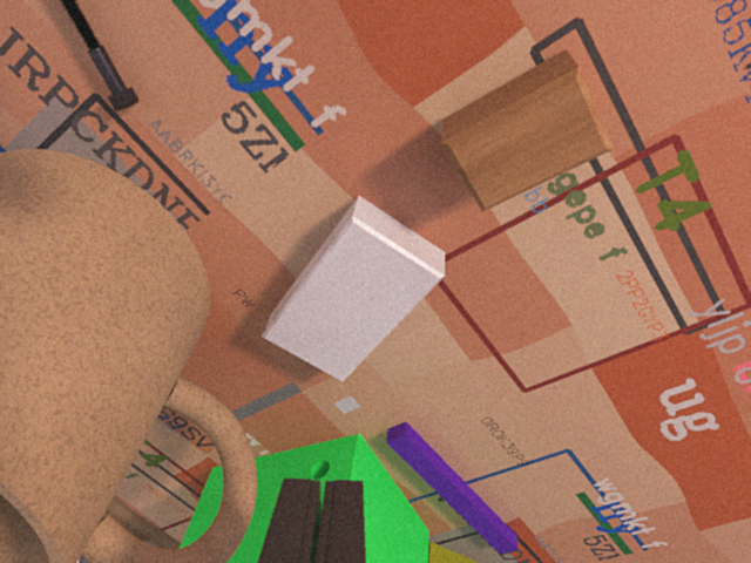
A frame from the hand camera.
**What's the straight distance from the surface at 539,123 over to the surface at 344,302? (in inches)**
~2.7 in.

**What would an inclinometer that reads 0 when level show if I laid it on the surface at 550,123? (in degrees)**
~0°.

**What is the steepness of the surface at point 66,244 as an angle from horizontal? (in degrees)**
~89°.

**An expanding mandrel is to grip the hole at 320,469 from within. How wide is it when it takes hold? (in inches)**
~0.3 in.

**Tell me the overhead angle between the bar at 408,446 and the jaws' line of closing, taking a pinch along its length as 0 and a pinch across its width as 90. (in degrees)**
~52°.

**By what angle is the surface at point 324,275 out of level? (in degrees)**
~0°.

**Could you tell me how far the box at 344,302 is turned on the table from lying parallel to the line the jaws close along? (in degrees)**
~57°.

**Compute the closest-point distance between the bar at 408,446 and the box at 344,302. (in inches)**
~1.4 in.

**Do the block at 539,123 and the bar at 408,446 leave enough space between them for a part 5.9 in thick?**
Nope.

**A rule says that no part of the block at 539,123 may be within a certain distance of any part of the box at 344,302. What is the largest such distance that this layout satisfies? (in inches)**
~0.8 in.

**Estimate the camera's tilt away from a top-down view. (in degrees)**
~36°.

